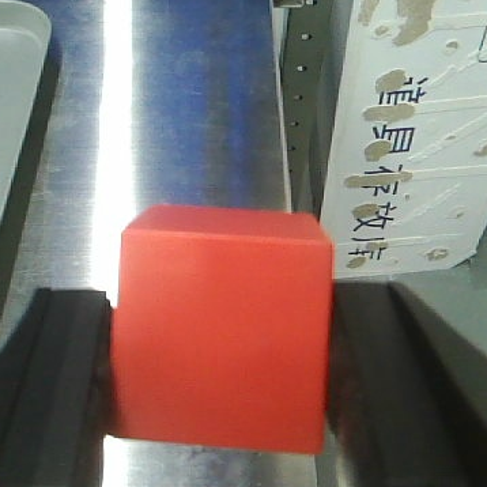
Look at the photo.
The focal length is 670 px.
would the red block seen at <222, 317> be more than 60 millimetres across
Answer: No
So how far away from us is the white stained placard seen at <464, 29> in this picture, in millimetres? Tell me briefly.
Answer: Depth: 859 millimetres.
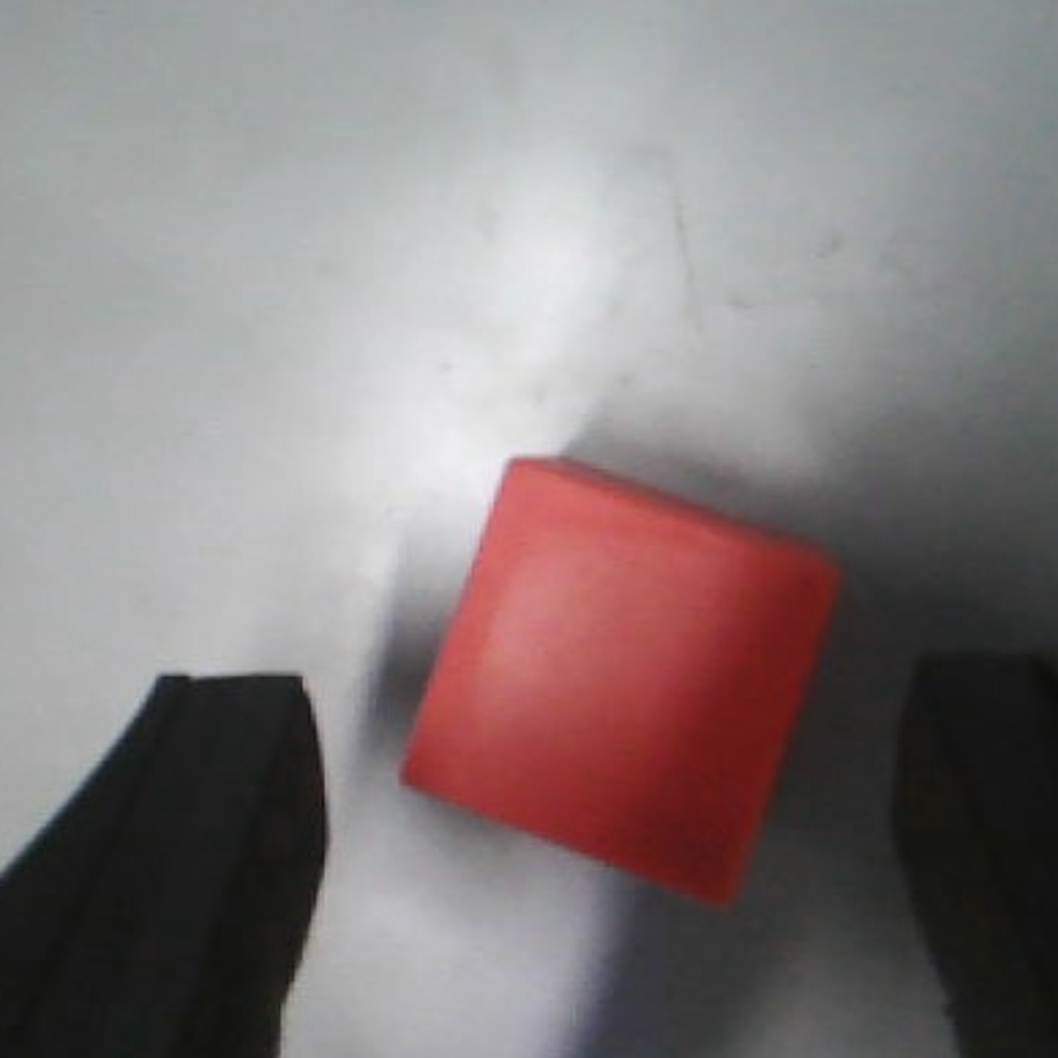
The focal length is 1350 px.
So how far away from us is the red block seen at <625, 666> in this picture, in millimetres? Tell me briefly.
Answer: Depth: 130 millimetres.
